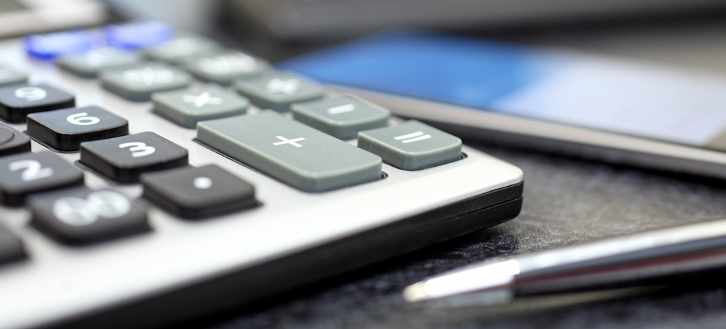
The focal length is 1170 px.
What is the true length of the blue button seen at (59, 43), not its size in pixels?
roughly 13 mm
